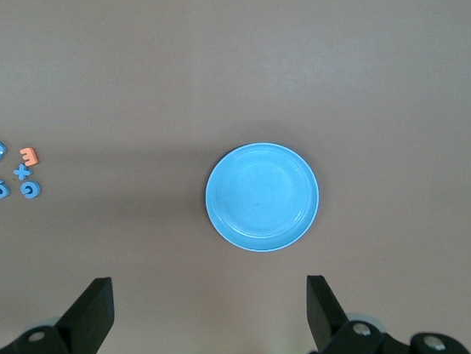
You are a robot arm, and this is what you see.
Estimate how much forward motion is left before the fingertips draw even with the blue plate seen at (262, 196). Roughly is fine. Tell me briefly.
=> Approx. 17 in.
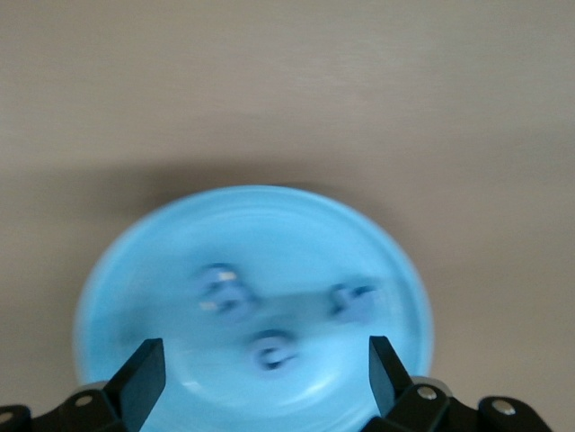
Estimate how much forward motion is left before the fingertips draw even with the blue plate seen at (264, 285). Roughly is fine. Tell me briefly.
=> Approx. 2 in.
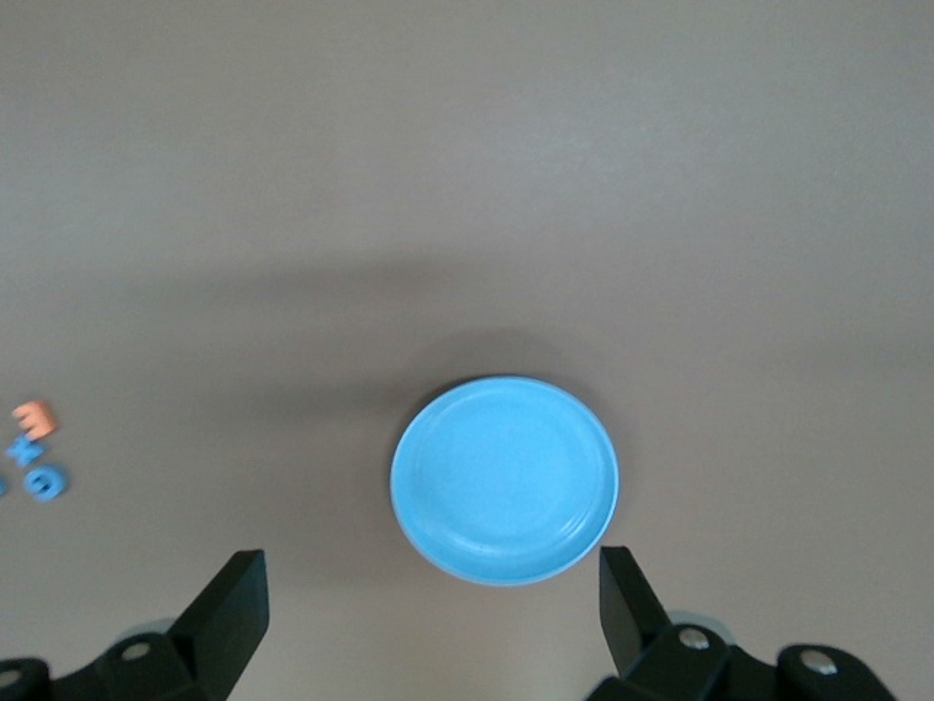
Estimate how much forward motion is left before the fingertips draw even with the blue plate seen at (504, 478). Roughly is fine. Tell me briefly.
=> Approx. 13 in.
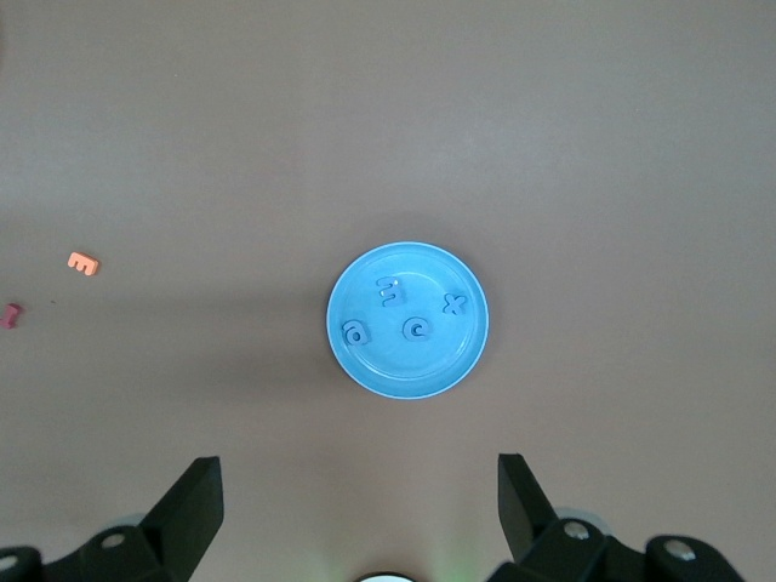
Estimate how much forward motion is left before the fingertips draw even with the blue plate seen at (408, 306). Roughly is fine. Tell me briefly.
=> Approx. 17 in.
